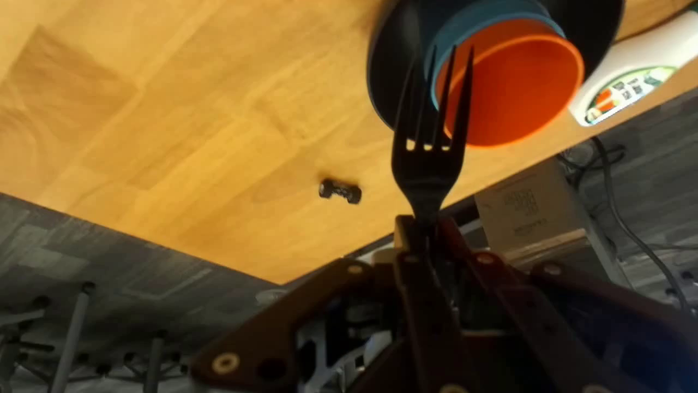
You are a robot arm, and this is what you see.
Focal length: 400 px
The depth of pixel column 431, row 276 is twelve centimetres.
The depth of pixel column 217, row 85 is thirty-four centimetres.
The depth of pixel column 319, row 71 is thirty-four centimetres.
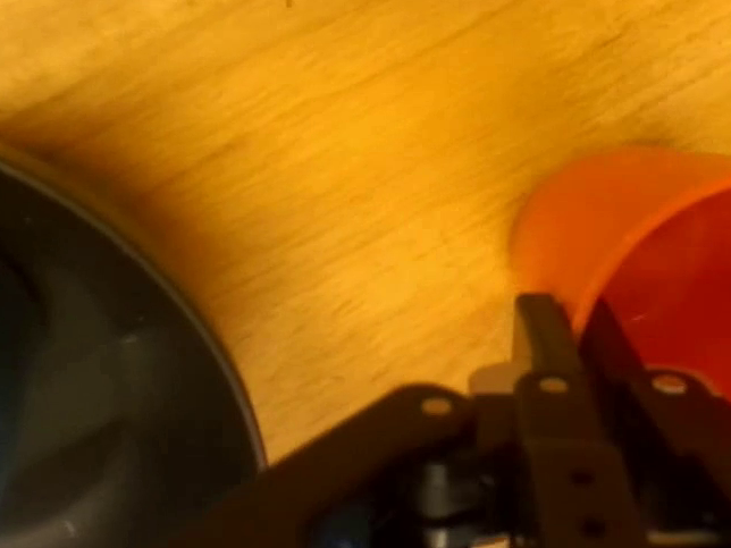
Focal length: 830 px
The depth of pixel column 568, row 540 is nine centimetres.
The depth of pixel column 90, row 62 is twenty-one centimetres.
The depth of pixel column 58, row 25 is twenty centimetres.
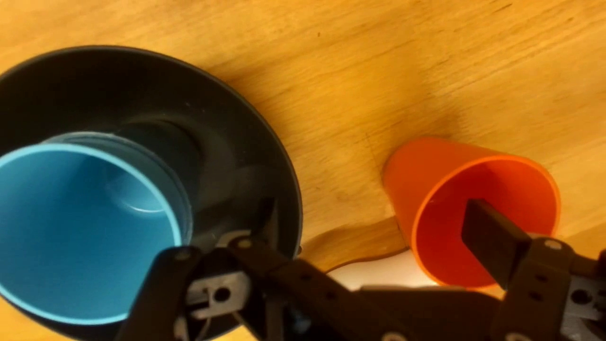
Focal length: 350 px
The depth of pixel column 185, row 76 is sixteen centimetres.
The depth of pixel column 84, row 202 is nineteen centimetres.
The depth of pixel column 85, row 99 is nineteen centimetres.
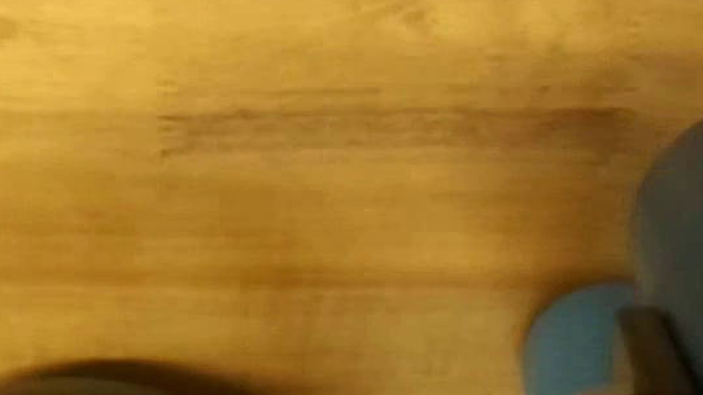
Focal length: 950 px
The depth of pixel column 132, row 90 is twenty-seven centimetres.
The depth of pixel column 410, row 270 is thirty centimetres.
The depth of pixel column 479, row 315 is thirty centimetres.
